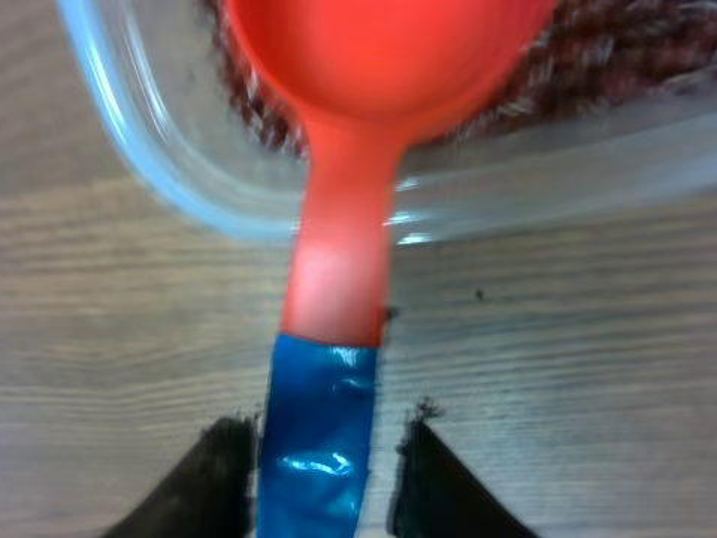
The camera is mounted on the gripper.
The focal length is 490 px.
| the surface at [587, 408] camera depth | 7.2 in. |
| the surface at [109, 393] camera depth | 8.5 in. |
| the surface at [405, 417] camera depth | 7.7 in. |
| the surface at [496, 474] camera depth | 7.7 in. |
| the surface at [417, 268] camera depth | 6.9 in. |
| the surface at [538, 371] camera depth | 7.1 in. |
